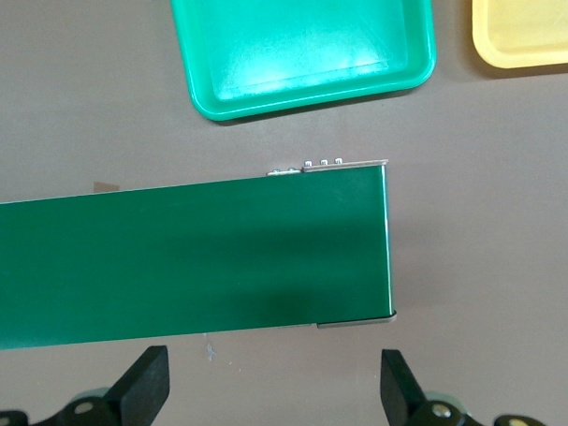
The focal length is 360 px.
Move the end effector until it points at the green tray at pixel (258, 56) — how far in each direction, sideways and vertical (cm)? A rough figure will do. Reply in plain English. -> 3 cm to the left and 21 cm up to line up with the green tray at pixel (258, 56).
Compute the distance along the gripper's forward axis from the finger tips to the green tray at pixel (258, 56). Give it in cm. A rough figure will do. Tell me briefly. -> 25 cm from the fingertips.
